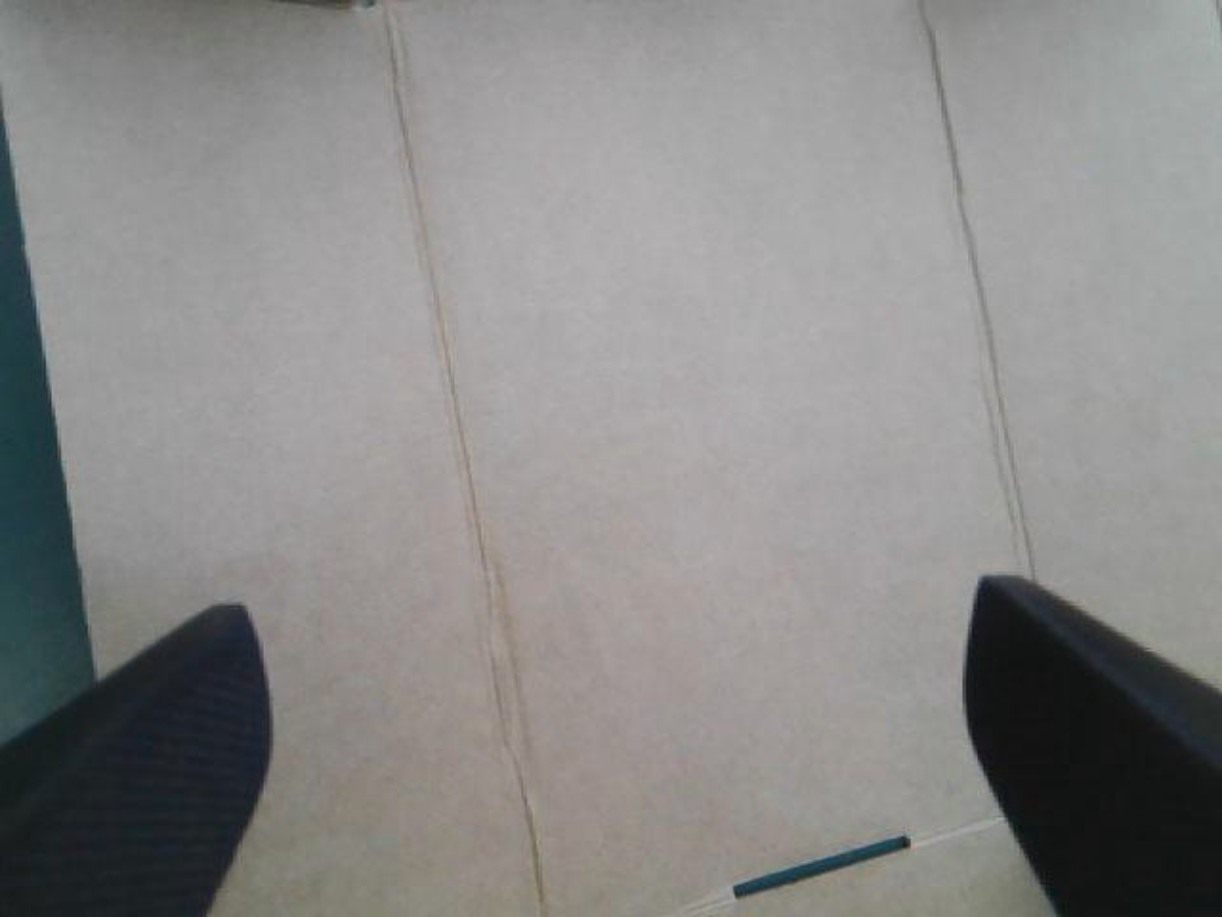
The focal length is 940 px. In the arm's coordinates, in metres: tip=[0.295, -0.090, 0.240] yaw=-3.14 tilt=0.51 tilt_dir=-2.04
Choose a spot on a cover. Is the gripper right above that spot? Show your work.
Cover: pixel (29, 478)
Where the gripper would land: (473, 566)
Gap right in the picture: about -0.119 m
Gap up in the picture: about 0.029 m
Picture right, in the arm's axes = (cos(yaw), sin(yaw)) = (cos(-3.14), sin(-3.14)) = (-1.000, -0.002)
Picture up, in the arm's axes = (-sin(yaw), cos(yaw)) = (0.002, -1.000)
Move = gap right * picture right + gap up * picture up = -0.119 * (-1.000, -0.002) + 0.029 * (0.002, -1.000) = (0.119, -0.029) m
Goal = tip + move = (0.295, -0.090) + (0.119, -0.029) = (0.414, -0.119) m
Distance to move = sqrt(0.119^2 + (-0.029)^2) = 0.122 m
Lined up (within 0.02 m)? 0.122 >= 0.02, so no
